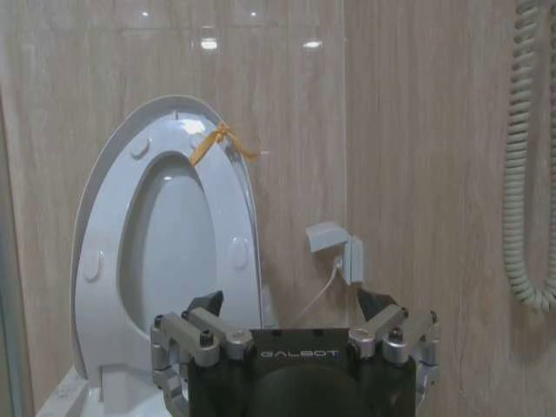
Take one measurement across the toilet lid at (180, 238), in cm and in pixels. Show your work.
Real span: about 36.0 cm
Edge pixels: (74, 242), (257, 236)
Apparent span = sqrt((257 - 74)^2 + (242 - 236)^2) = 183 px
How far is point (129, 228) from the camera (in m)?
0.587
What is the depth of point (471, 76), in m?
0.386
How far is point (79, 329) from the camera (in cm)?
56.2
